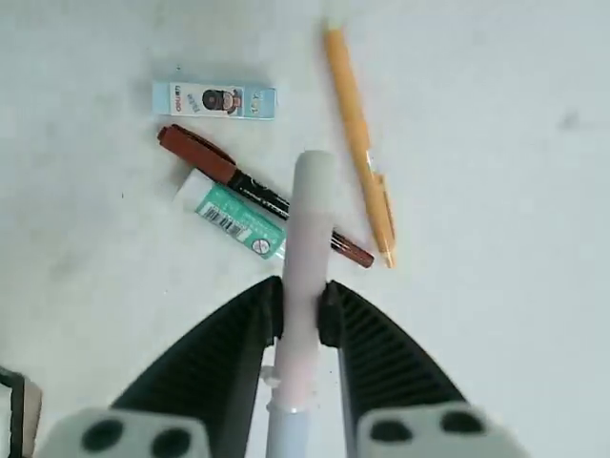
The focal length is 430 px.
Query: Figure out the length of the small blue box.
Result: ~62 millimeters
Query: would the small blue box be more than 37 millimeters across
Return a boolean.
Result: False
Query: how far away is the brown marker at 185,143 from the small blue box at 176,99
Result: ~23 millimeters
